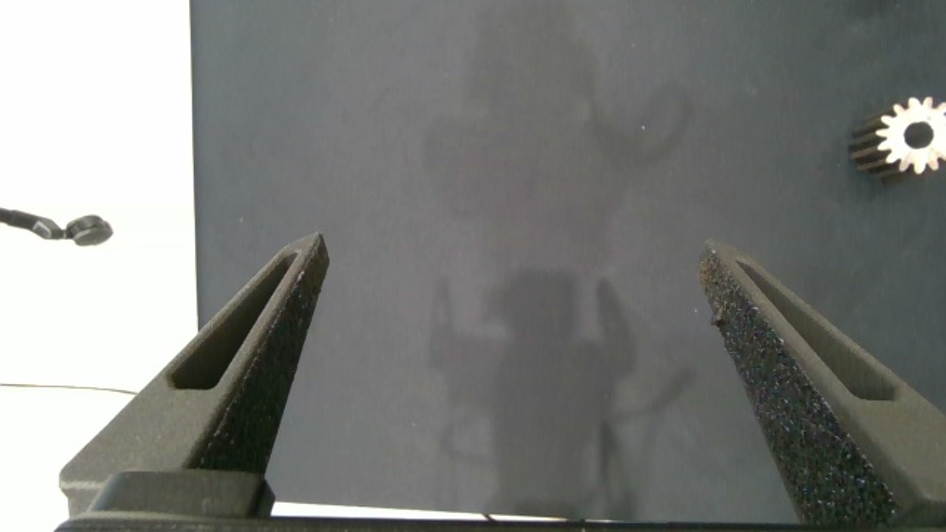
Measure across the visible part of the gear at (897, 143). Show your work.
True size ≈ 3.9 cm
Edges: (897, 104), (897, 173)
Size in pixels = 173 - 104 = 69 px
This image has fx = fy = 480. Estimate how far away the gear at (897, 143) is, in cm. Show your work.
Distance = focal length * true size / size in pixels = 480 * 3.9 / 69 = 27.1 cm
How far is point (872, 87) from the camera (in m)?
0.289
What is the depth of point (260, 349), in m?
0.085
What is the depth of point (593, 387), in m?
0.315
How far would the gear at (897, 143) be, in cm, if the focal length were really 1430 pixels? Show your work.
Distance = focal length * true size / size in pixels = 1430 * 3.9 / 69 = 80.8 cm
